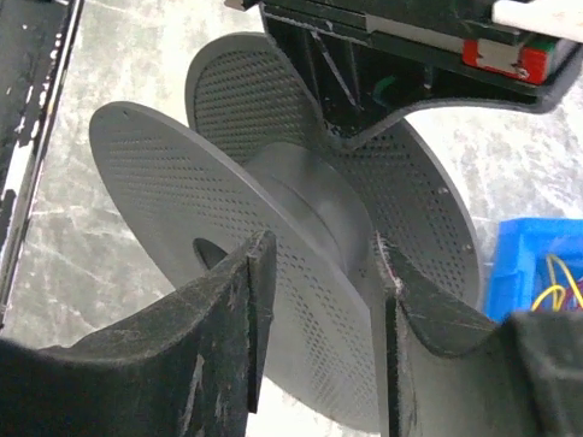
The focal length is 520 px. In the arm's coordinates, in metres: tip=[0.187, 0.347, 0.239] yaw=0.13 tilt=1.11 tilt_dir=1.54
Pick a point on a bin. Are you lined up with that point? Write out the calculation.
Bin: pixel (533, 254)
Spot straight below the gripper: (296, 253)
Error right in the picture ≈ 0.203 m
Error up in the picture ≈ 0.014 m
Picture right, in the arm's axes = (cos(yaw), sin(yaw)) = (cos(0.13), sin(0.13)) = (0.992, 0.130)
Picture up, in the arm's axes = (-sin(yaw), cos(yaw)) = (-0.130, 0.992)
Move = error right * picture right + error up * picture up = 0.203 * (0.992, 0.130) + 0.014 * (-0.130, 0.992) = (0.200, 0.040) m
Goal = tip + move = (0.187, 0.347) + (0.200, 0.040) = (0.387, 0.387) m
Distance to move = sqrt(0.200^2 + 0.040^2) = 0.204 m
Lined up (within 0.02 m)? 0.204 >= 0.02, so no
